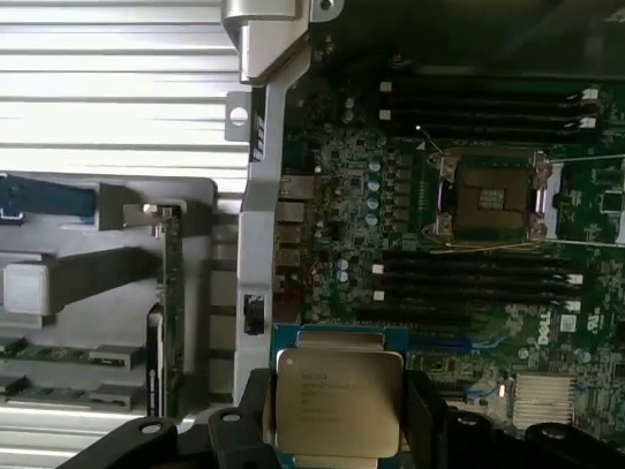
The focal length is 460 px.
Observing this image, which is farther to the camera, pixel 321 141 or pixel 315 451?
pixel 321 141

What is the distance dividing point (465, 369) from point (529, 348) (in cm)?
5.4

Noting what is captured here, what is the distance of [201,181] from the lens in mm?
384

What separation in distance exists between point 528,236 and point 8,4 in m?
0.475

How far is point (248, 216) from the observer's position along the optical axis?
0.703 ft

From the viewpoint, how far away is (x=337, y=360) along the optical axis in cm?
13.4

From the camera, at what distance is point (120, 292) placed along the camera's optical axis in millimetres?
385

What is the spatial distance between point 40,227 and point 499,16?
0.379 m

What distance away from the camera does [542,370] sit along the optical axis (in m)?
0.363

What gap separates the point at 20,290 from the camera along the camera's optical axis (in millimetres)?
248

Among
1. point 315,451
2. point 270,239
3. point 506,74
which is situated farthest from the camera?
point 506,74

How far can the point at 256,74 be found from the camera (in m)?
0.218

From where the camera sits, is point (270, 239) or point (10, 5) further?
point (10, 5)

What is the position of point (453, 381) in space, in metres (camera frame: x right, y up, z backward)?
(0.115, -0.121, -0.367)

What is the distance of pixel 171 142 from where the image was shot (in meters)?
0.386

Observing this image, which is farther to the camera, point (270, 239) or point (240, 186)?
point (240, 186)

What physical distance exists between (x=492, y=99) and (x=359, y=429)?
302mm

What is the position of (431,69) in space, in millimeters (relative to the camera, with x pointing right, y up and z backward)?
(90, 125, -351)

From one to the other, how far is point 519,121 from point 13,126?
42.3 cm

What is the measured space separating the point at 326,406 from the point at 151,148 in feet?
1.038

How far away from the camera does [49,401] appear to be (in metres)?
0.378

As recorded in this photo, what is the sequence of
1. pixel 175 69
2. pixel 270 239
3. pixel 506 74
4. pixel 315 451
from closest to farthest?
1. pixel 315 451
2. pixel 270 239
3. pixel 506 74
4. pixel 175 69

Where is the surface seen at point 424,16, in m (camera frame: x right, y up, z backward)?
(0.058, 0.113, -0.241)
